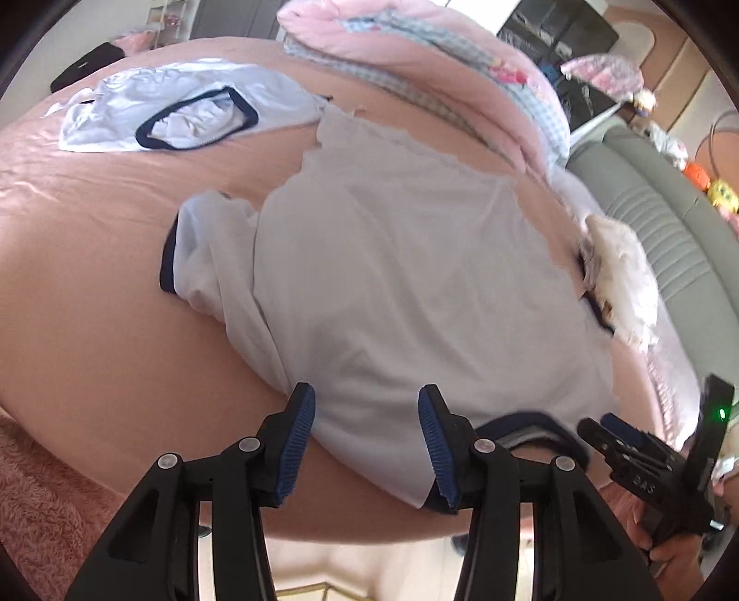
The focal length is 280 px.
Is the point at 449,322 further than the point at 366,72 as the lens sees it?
No

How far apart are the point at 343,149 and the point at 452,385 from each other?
261mm

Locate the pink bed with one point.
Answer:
(83,324)

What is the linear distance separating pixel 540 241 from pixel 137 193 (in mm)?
493

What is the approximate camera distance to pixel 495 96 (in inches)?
20.53

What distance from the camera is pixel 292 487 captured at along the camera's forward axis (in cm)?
7.1

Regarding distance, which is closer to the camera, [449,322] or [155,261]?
[155,261]

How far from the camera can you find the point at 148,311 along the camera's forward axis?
11.6cm

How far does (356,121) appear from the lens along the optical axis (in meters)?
0.34

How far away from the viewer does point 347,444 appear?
0.12 metres

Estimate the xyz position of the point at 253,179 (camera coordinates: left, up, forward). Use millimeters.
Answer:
(90, 109, 196)

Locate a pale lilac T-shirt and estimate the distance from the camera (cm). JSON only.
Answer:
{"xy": [393, 287], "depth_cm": 17.8}

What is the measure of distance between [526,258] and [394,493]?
0.31 m

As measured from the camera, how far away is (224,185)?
0.18 meters

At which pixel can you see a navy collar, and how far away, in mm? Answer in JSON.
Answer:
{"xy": [185, 116], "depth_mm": 204}

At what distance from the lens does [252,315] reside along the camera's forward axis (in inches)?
4.97

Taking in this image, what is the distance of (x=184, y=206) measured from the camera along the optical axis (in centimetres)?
13.7

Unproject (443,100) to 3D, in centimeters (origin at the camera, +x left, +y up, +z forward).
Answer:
(-21.4, 58.7, 59.2)

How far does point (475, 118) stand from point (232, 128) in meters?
0.68

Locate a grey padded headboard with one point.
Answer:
(670, 222)

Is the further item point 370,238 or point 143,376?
point 370,238

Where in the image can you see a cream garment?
(619, 282)
